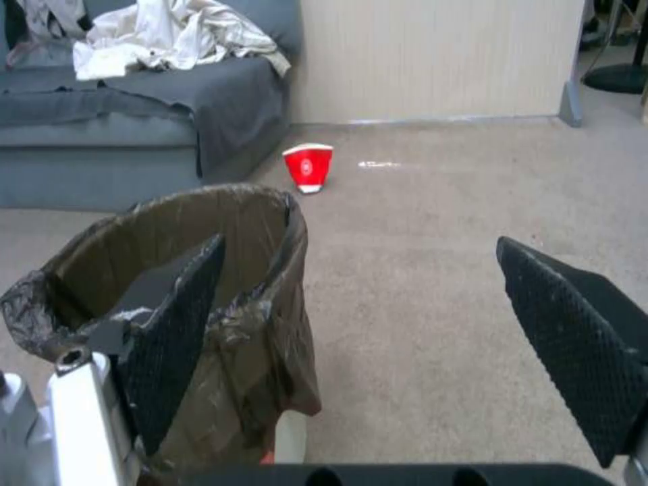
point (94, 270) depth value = 32.8 centimeters.
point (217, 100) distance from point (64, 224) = 59.7 centimeters.
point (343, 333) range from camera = 59.5 centimeters.
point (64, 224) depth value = 103.6 centimeters.
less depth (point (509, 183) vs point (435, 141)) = Point (509, 183).
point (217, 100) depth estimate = 90.7 centimeters.
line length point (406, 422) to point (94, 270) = 40.1 centimeters.
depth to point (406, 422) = 45.8 centimeters.
